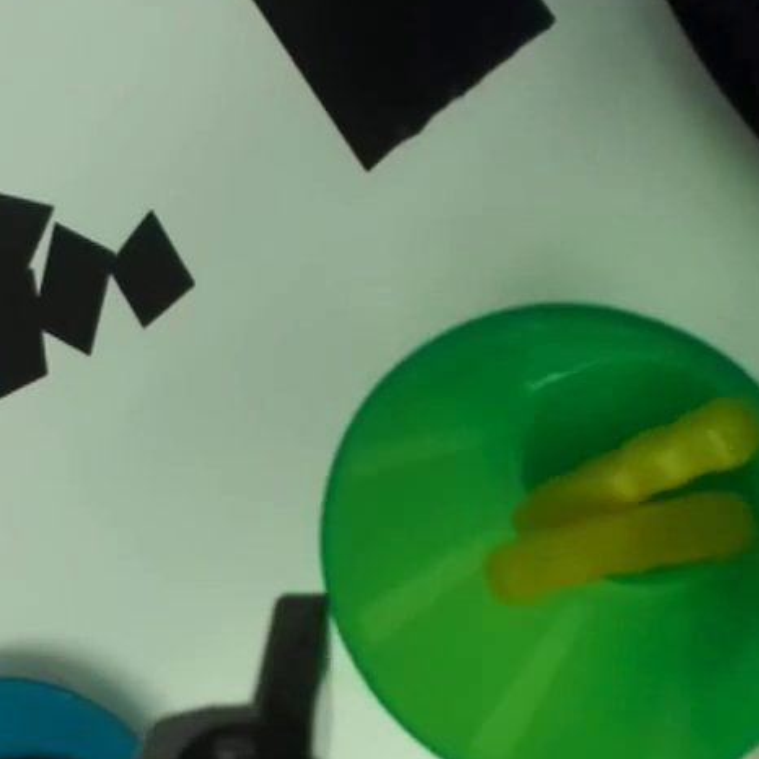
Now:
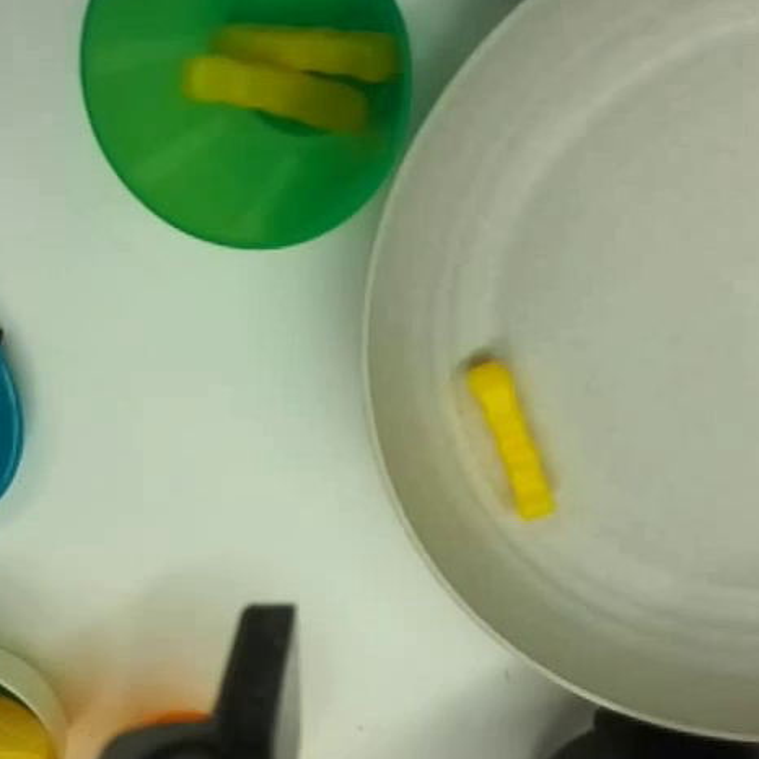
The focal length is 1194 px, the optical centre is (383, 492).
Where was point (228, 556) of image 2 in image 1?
out of view
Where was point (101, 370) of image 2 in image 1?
out of view
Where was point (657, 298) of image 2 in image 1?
out of view
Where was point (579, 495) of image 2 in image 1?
out of view
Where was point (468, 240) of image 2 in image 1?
out of view
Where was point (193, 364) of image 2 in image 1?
out of view
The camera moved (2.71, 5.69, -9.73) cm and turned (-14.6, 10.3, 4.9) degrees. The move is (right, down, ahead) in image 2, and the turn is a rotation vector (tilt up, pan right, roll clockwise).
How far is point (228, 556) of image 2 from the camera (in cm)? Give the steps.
In image 1: out of view, so can't triangulate
Depth ≈ 41.8 cm
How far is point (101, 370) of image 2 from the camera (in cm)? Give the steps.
In image 1: out of view, so can't triangulate
Depth ≈ 39.4 cm
